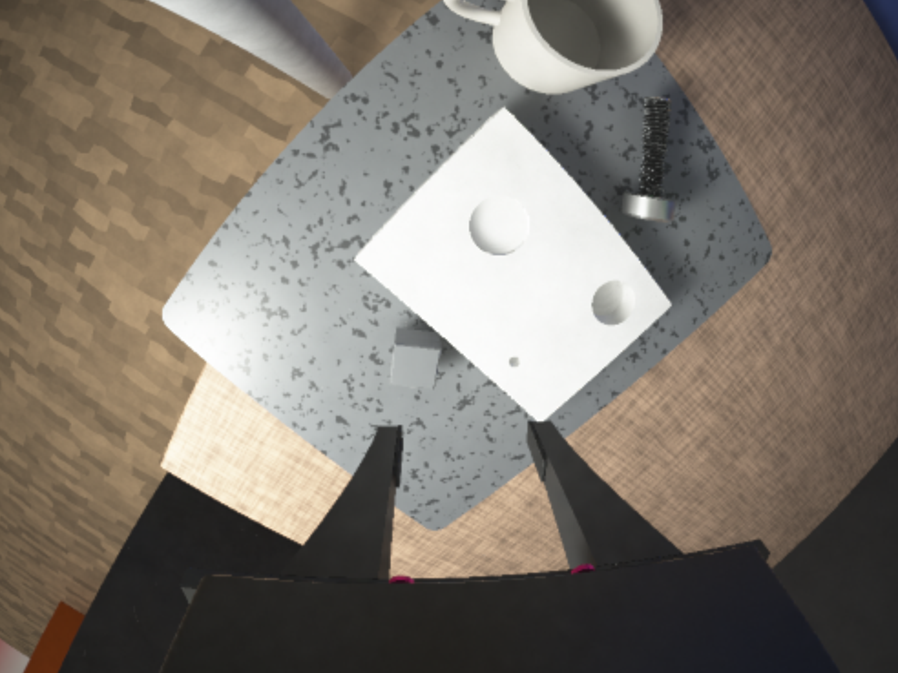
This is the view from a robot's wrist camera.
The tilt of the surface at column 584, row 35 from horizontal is 0°.
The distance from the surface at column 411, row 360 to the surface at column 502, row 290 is 7.8 centimetres.
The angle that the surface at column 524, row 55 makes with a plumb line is 0°.
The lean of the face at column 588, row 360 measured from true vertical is 90°.
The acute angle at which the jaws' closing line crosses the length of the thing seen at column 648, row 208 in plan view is 87°.
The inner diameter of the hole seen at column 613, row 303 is 3.4 centimetres.
